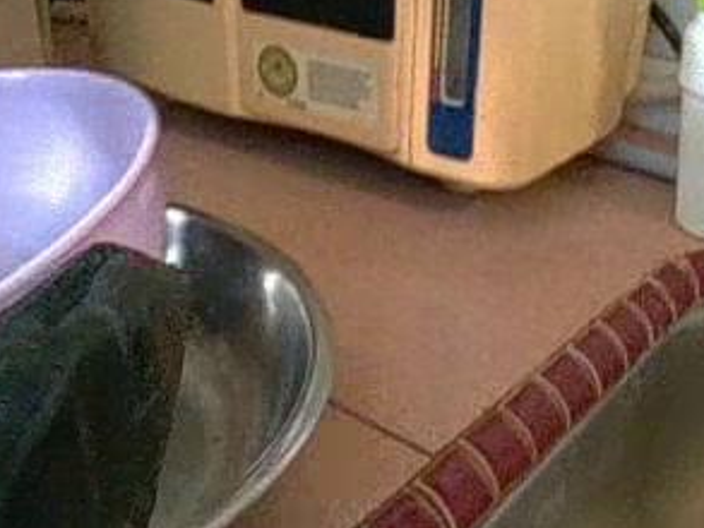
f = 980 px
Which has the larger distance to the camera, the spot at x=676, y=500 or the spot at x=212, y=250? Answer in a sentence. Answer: The spot at x=676, y=500, it's more distant.
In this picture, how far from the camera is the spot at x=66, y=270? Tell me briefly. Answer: Close to 8.9 centimetres.
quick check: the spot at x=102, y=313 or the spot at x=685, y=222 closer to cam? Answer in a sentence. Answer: The spot at x=102, y=313 is closer.
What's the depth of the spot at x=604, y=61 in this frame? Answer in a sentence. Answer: I'd say 35.8 centimetres.
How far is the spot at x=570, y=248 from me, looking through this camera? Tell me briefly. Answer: Depth: 33.9 centimetres.
